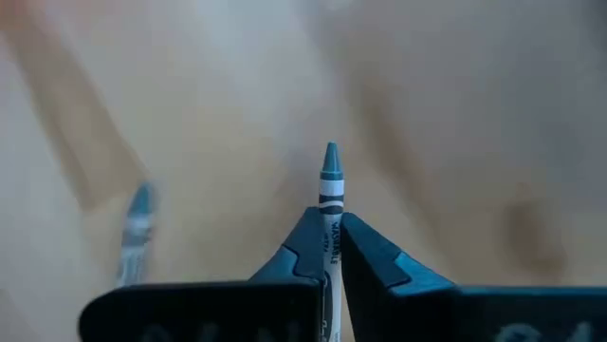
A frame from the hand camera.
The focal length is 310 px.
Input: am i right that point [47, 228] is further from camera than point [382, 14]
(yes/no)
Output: yes
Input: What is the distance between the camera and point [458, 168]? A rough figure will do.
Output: about 0.11 metres
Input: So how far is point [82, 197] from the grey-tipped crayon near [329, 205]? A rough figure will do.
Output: about 0.10 metres
